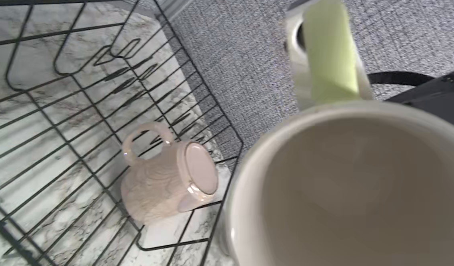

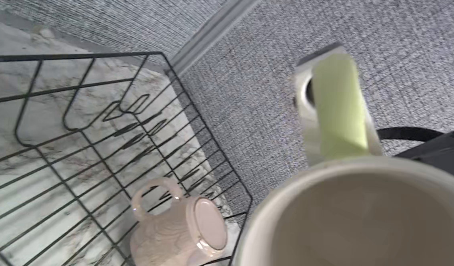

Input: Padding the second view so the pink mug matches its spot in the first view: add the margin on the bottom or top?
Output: Bottom
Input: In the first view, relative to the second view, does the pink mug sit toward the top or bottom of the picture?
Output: Top
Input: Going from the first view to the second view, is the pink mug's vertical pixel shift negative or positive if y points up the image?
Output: Negative
